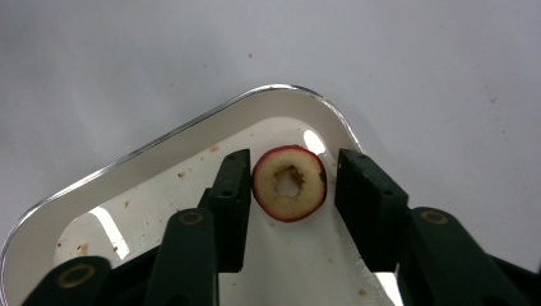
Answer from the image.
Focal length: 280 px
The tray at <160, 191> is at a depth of 12.4 cm.
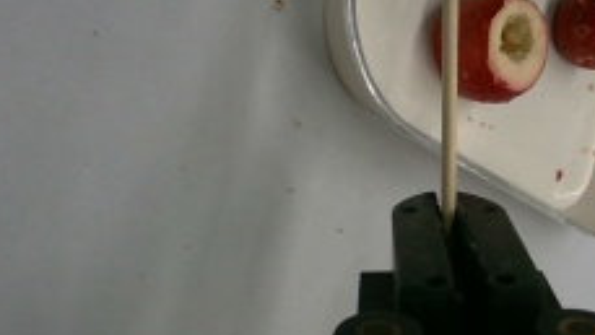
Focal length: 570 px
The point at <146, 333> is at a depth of 11.8 cm.
